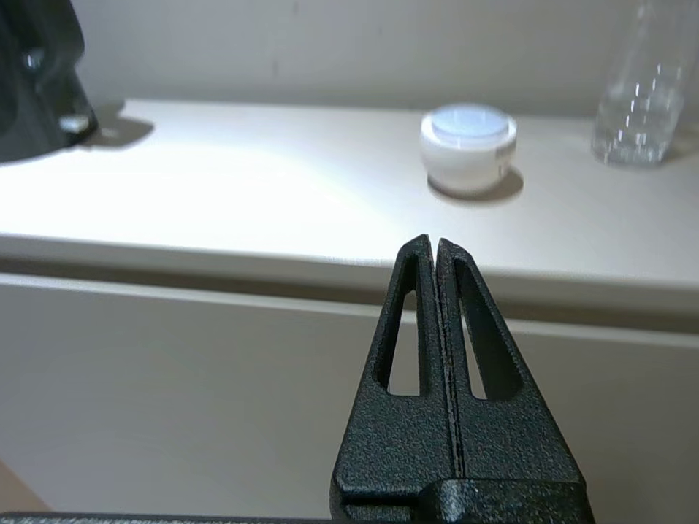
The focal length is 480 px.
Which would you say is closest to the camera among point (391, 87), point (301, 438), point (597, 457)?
point (597, 457)

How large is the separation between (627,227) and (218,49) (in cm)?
50.5

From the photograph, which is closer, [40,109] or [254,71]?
[40,109]

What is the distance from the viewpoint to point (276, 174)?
0.43 m

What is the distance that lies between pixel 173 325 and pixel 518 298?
27.8 centimetres

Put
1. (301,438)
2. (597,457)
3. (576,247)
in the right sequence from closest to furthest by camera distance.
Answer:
1. (576,247)
2. (597,457)
3. (301,438)

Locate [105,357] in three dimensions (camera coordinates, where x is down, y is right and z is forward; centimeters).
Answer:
(8.8, -22.2, 45.5)

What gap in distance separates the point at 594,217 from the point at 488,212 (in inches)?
3.21

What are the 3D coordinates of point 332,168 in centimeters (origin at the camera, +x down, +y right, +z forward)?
(-8.4, -1.4, 43.2)

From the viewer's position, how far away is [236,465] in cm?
54.3

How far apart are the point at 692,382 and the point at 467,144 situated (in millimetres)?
247

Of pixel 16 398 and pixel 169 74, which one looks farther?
pixel 169 74

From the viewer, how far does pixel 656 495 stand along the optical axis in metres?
0.43

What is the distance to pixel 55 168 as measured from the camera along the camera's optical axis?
1.548 ft

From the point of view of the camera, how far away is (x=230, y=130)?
0.51m

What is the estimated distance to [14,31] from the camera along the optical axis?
0.44m

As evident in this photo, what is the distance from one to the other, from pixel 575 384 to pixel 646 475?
15.2 centimetres

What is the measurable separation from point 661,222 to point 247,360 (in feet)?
1.16

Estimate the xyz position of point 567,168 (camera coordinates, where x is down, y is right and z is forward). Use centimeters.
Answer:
(-8.3, 19.4, 40.5)

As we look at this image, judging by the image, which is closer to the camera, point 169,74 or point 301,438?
point 301,438

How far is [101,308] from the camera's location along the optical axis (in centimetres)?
41.2

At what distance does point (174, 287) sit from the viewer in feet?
1.28

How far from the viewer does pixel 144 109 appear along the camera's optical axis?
56.6 cm
